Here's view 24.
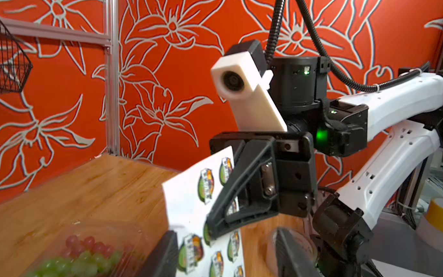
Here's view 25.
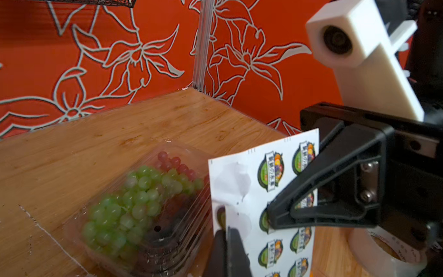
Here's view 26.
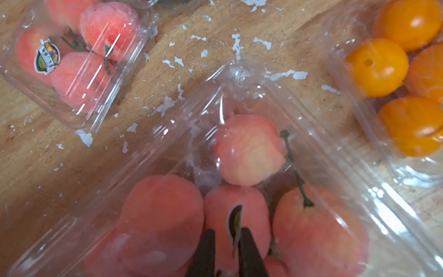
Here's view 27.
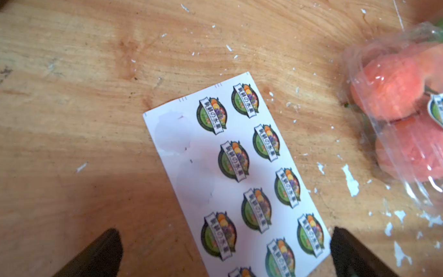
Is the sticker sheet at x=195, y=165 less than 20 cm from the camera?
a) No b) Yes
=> b)
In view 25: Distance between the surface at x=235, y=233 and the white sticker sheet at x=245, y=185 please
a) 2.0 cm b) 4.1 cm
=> b)
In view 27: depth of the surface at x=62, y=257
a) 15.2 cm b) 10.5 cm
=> b)
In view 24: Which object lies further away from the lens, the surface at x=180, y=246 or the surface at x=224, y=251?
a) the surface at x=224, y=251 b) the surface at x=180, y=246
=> a)
